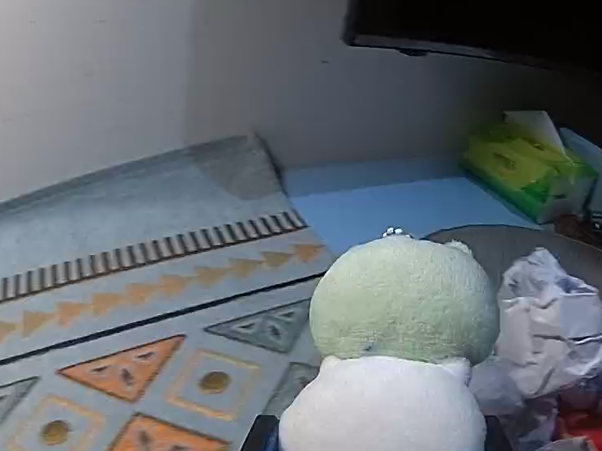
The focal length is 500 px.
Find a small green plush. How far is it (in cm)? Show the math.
Pixel: (399, 295)
Endpoints: (314, 294), (496, 301)
Size in the image = √((496 − 314)² + (301 − 294)²) = 182 px
Actual size ≈ 4.7 cm
Depth = focal length × actual size ÷ size in the image = 500 × 4.7 ÷ 182 = 12.9 cm
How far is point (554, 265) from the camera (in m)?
0.31
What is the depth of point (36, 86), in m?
0.30
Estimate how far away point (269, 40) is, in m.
0.39
